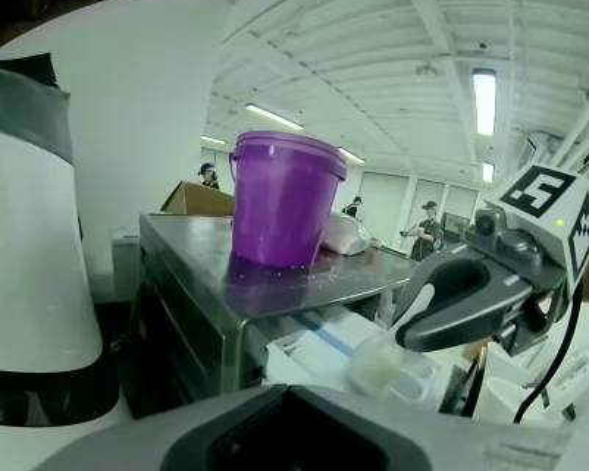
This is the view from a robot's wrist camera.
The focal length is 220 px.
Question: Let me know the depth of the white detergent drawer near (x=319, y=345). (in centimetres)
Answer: 21.5 cm

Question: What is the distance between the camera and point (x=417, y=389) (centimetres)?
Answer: 16.6 cm

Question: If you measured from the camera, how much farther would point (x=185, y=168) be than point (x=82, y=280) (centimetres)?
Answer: 122.7 cm

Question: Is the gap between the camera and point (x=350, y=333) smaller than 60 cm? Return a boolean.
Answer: True

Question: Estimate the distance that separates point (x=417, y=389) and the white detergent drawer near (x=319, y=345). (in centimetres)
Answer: 11.0 cm

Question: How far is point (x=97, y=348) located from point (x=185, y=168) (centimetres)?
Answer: 146.4 cm

